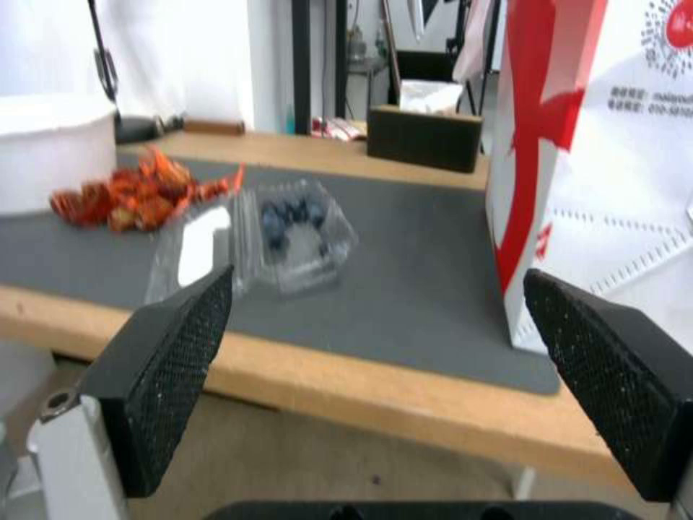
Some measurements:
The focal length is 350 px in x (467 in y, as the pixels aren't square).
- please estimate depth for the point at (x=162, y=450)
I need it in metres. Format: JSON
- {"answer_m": 0.080}
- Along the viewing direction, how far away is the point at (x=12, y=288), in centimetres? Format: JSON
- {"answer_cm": 34.7}
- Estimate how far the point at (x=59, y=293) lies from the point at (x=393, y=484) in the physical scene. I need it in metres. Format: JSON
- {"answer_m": 0.965}
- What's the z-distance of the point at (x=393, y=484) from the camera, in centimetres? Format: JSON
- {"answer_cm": 106.5}
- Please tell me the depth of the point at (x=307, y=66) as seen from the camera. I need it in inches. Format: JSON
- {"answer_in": 38.1}
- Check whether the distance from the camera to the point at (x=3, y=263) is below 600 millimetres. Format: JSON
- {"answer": true}
